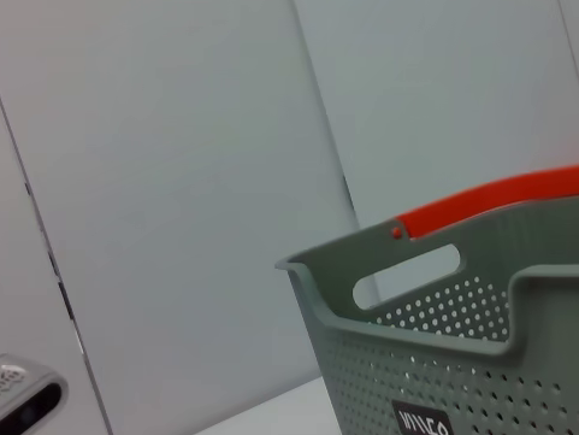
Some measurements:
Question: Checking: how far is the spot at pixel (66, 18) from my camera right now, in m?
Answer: 0.843 m.

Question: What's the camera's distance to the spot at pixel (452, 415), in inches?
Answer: 15.0 in.

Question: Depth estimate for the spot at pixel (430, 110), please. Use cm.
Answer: 76.6 cm.

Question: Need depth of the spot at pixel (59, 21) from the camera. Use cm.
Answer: 84.1 cm.

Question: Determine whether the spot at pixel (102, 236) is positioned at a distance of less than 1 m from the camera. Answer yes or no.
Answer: Yes.

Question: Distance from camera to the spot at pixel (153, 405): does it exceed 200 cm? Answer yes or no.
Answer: No.

